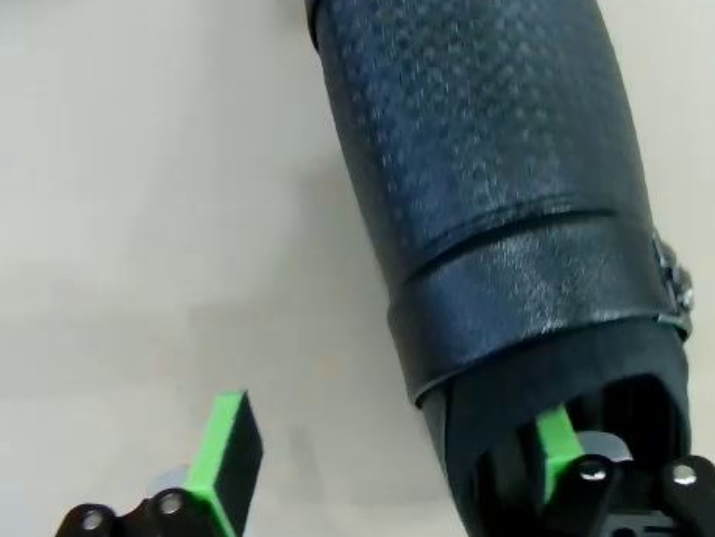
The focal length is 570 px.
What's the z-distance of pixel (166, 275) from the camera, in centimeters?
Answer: 20.1 centimeters
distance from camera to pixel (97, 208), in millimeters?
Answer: 192 millimeters
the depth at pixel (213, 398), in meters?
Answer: 0.219 meters
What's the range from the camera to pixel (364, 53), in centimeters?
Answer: 13.3 centimeters
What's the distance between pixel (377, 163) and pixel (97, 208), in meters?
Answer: 0.115 meters
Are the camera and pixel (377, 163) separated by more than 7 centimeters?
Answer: Yes
